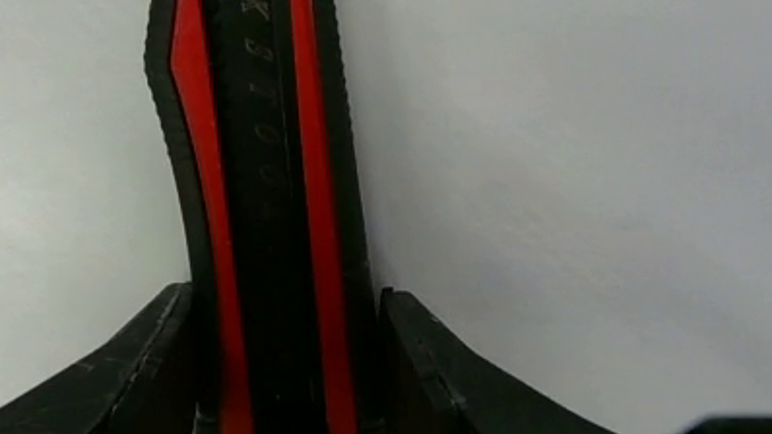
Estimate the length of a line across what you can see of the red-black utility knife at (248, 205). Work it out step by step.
Actual span ≈ 3.0 cm
Endpoints: (184, 211), (358, 196)
Span in pixels = √((358 − 184)² + (211 − 196)²) = 175 px
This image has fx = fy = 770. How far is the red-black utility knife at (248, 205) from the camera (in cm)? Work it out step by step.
Distance = focal length × actual span / span in pixels = 770 × 3.0 / 175 = 13.2 cm
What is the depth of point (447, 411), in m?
0.084
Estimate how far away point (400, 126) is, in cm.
14.1
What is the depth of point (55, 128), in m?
0.142
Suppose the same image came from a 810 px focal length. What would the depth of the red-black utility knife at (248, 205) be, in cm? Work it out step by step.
Distance = focal length × actual span / span in pixels = 810 × 3.0 / 175 = 13.9 cm
